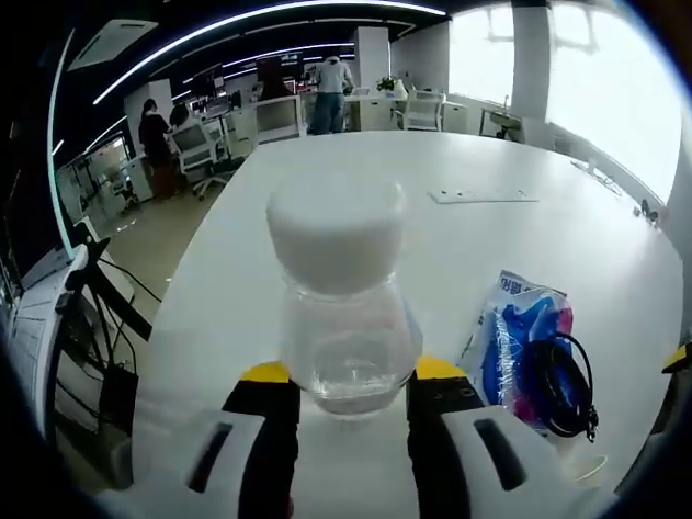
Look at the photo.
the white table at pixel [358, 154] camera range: 0.593 m
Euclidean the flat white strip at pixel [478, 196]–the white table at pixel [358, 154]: 0.347 m
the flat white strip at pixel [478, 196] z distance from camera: 0.394 m
